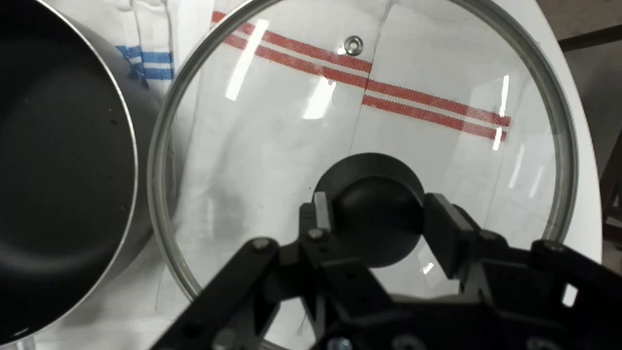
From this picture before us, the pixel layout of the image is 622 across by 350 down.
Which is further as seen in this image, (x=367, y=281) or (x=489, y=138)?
(x=489, y=138)

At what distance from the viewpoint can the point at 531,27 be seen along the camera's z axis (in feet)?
1.100

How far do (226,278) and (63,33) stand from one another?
311mm

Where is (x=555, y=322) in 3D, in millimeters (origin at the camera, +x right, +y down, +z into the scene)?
(55, 33, 81)

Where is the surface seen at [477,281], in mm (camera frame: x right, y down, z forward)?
(50, 31, 107)

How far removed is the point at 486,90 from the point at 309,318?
292mm

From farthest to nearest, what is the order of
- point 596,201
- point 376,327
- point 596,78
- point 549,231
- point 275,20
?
1. point 596,78
2. point 596,201
3. point 275,20
4. point 549,231
5. point 376,327

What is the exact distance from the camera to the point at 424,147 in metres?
0.332

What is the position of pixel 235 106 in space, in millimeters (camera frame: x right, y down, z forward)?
(-69, -64, 322)

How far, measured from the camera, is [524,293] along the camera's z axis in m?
0.092

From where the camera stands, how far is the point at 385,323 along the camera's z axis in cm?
7.9

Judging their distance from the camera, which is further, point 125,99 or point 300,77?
point 300,77

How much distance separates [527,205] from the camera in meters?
0.346

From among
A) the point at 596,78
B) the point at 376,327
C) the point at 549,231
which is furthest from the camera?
the point at 596,78

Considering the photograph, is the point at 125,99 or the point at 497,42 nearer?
the point at 125,99

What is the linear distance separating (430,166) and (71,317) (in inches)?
14.26

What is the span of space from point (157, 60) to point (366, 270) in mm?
295

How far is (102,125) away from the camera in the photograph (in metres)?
0.321

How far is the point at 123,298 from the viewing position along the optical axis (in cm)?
33.2

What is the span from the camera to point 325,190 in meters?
0.167

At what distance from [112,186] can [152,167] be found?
15.0 cm

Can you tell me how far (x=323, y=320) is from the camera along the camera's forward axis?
0.350ft
